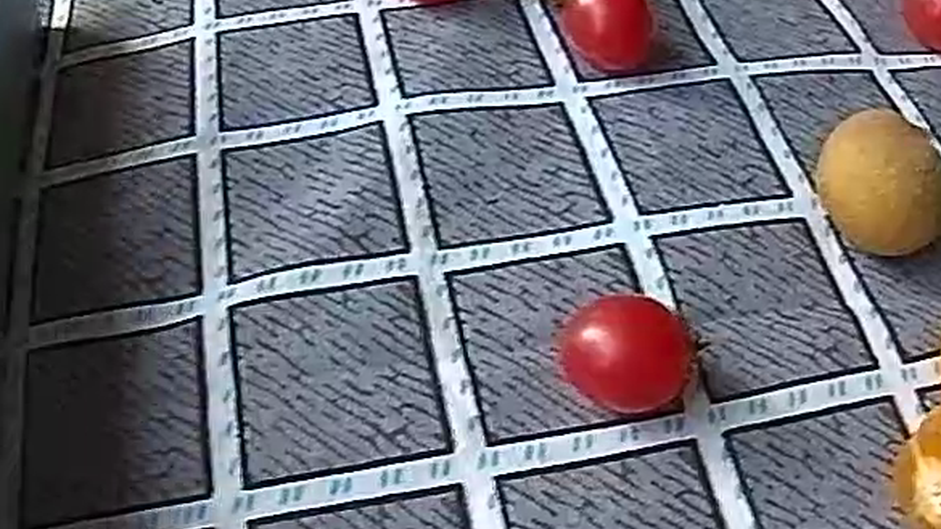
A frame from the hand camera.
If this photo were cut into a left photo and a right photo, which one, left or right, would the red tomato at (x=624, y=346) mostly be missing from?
left
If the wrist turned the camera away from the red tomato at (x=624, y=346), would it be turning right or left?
left
